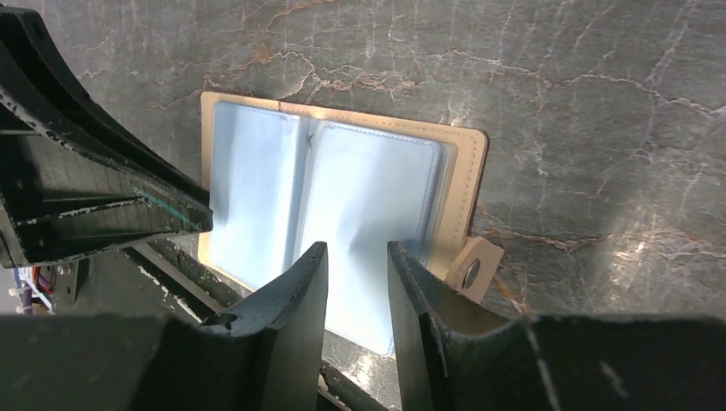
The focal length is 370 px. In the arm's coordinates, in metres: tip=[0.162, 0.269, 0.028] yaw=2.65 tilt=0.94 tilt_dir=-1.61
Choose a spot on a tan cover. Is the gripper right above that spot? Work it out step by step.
Tan cover: at (465, 140)
Going straight down, the gripper lands at: (373, 244)
Gap right in the image ≈ 0.037 m
Gap up in the image ≈ 0.043 m
Image right, in the arm's axes = (cos(yaw), sin(yaw)) = (cos(2.65), sin(2.65)) = (-0.882, 0.472)
Image up, in the arm's axes = (-sin(yaw), cos(yaw)) = (-0.472, -0.882)
Move = gap right * image right + gap up * image up = 0.037 * (-0.882, 0.472) + 0.043 * (-0.472, -0.882) = (-0.053, -0.020) m
New position = tip + move = (0.162, 0.269) + (-0.053, -0.020) = (0.109, 0.249) m
Distance to move = sqrt((-0.053)^2 + (-0.020)^2) = 0.057 m
Lined up (within 0.02 m)? 0.057 >= 0.02, so no
